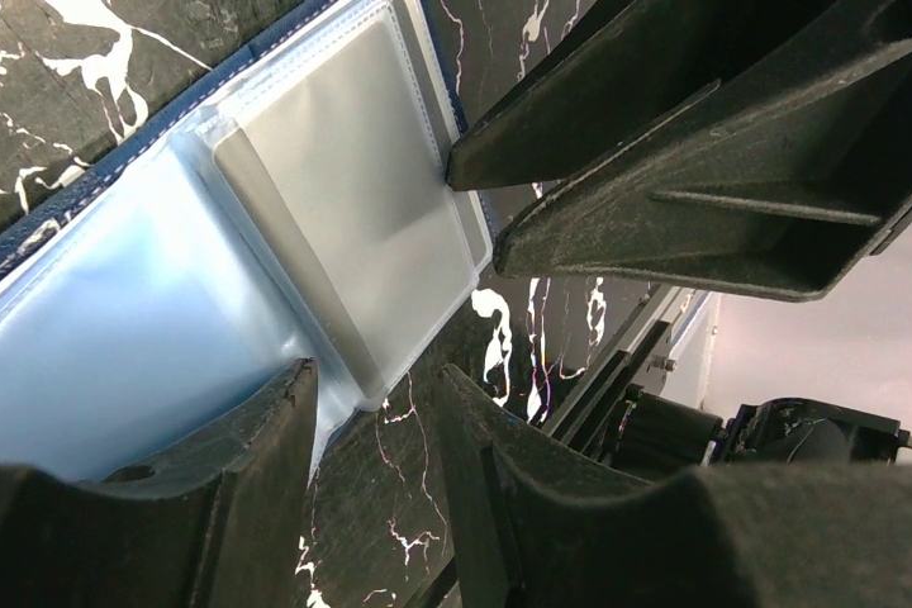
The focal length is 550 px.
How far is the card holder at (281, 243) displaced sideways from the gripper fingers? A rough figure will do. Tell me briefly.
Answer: 2 cm left, more or less.
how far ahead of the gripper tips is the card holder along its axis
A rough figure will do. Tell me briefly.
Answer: 1 cm ahead.
